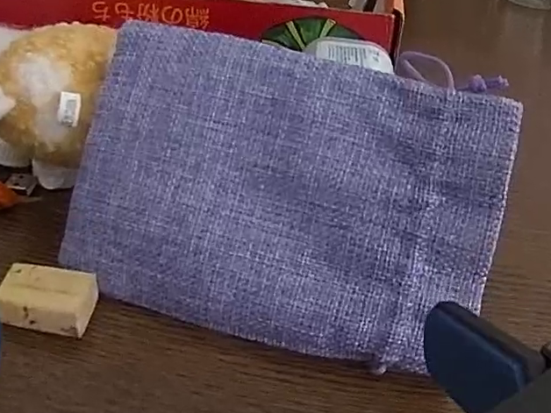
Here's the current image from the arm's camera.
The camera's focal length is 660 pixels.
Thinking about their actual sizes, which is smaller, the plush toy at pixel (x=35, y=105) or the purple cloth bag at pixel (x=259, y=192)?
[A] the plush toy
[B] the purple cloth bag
A
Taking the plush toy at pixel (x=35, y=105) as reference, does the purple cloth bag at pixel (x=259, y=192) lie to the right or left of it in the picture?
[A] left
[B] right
B
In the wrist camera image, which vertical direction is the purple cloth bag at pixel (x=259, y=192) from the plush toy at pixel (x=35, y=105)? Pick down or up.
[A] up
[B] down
B
